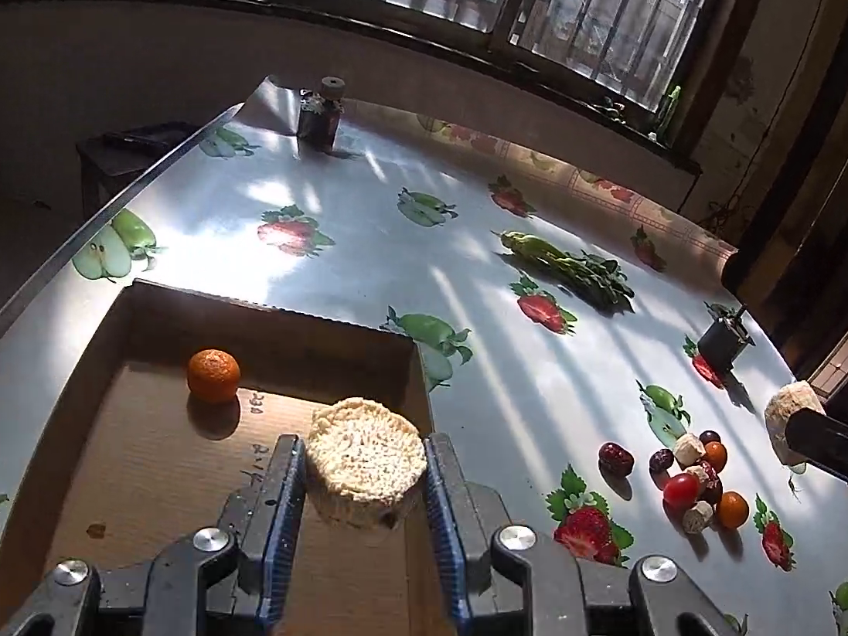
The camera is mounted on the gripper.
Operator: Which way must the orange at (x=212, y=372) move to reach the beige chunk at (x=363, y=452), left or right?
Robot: Right
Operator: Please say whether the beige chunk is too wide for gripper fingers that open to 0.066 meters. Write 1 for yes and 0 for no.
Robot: 0
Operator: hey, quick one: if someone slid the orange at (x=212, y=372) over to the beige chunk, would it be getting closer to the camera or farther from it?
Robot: Closer
